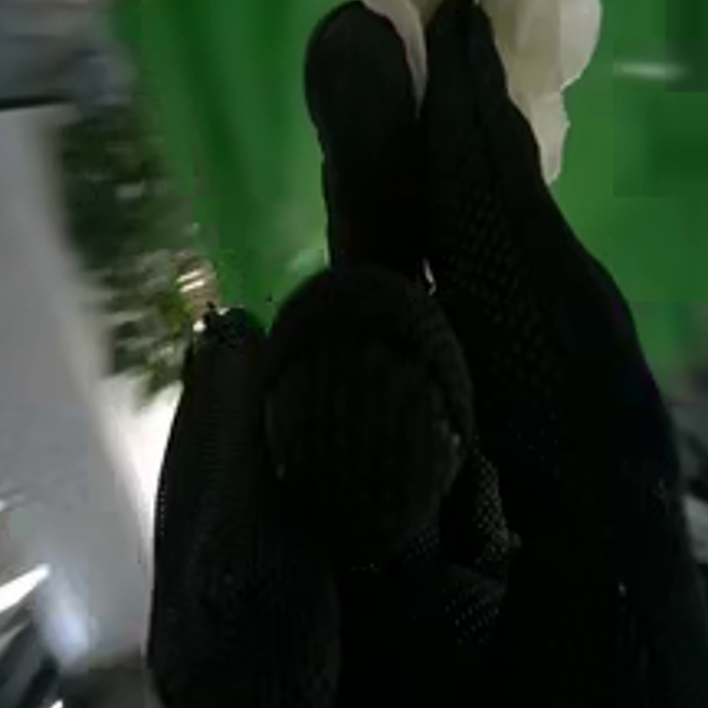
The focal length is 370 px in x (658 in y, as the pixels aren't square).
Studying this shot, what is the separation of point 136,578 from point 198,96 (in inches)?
96.49

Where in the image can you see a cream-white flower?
(549, 44)

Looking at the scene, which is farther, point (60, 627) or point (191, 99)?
point (60, 627)

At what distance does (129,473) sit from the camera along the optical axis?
2.699 m

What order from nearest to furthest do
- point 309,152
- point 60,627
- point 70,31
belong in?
point 309,152, point 70,31, point 60,627

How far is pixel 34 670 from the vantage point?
10.039ft

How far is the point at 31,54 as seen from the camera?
2.059m

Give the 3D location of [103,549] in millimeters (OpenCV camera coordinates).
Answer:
(-1919, 840, 2814)

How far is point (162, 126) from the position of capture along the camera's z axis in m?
1.310

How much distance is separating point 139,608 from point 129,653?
302 millimetres

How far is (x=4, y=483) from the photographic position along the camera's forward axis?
269.8 centimetres

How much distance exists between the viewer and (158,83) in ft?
4.193

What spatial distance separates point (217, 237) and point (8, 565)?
2.837 meters

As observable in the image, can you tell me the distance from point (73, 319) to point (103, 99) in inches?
34.21

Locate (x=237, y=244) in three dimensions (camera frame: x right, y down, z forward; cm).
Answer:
(-44.7, -23.7, 142.1)

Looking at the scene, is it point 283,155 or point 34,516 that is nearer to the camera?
point 283,155

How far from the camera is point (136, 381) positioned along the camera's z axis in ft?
9.061

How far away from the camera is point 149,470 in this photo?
284.9 cm
